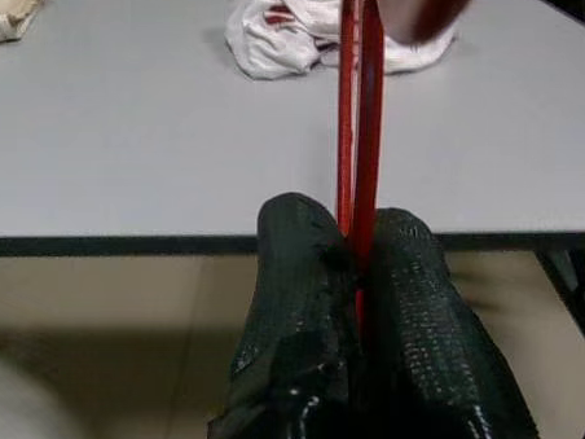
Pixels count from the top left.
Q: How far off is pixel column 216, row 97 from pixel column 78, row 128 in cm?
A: roughly 11.9cm
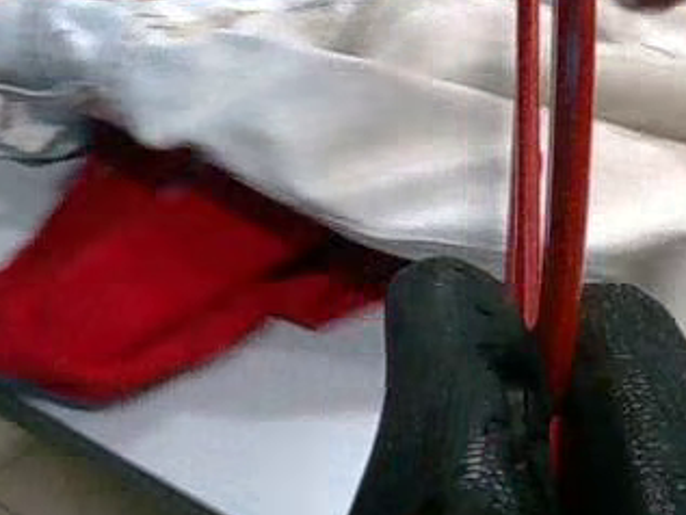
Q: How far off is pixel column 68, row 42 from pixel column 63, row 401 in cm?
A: roughly 11.8cm
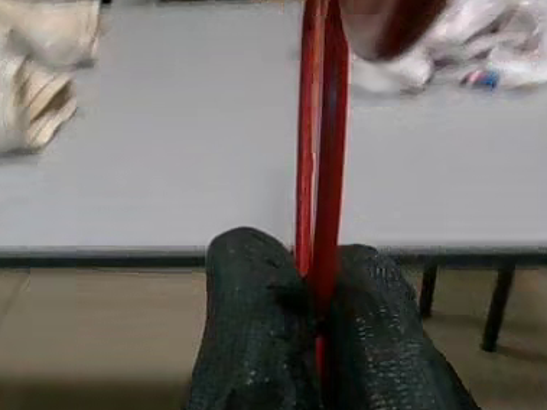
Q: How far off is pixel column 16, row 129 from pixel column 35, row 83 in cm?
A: roughly 5.9cm
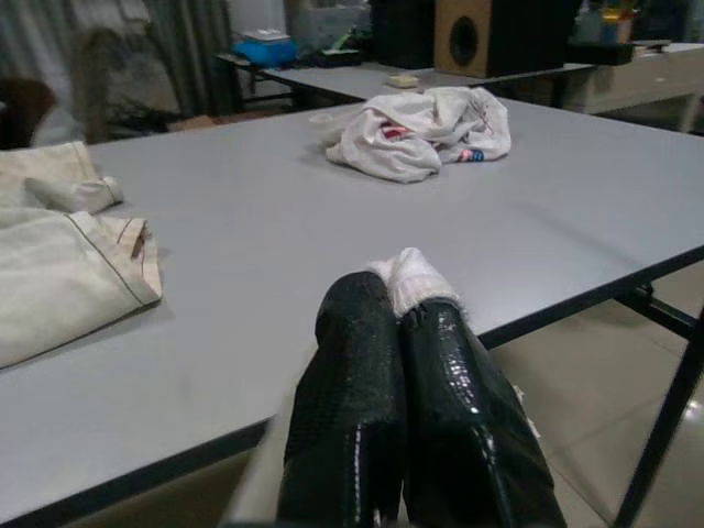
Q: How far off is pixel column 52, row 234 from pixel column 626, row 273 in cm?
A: roughly 41.5cm
